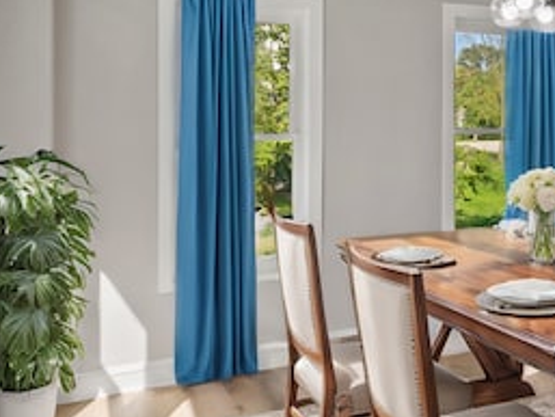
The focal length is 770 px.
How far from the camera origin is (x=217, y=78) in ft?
13.9

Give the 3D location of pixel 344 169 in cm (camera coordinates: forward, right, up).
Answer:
(456, 41, 23)

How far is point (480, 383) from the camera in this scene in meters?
2.82

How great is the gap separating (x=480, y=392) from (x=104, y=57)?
2.61 meters

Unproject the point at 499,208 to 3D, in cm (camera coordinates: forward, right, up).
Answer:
(494, 148, 0)

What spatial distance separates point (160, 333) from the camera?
4371mm

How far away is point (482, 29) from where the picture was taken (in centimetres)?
481

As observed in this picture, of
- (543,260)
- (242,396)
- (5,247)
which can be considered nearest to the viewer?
(543,260)

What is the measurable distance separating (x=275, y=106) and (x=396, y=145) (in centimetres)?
77

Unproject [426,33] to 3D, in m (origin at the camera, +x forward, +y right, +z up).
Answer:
(4.64, 0.92, 1.09)

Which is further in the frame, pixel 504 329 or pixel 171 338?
pixel 171 338

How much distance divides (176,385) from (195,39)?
1.86m

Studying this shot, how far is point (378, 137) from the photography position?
4.60 metres

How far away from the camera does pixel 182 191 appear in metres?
4.23

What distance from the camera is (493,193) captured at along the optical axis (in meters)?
4.93

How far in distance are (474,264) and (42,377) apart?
1986 mm

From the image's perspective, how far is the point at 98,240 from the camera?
168 inches

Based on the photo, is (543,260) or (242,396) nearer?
(543,260)

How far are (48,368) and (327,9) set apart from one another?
7.90 feet

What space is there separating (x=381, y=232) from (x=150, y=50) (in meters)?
1.69

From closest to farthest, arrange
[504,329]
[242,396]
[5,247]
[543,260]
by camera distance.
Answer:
[504,329]
[543,260]
[5,247]
[242,396]

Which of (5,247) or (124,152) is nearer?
(5,247)

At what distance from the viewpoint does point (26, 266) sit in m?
3.47
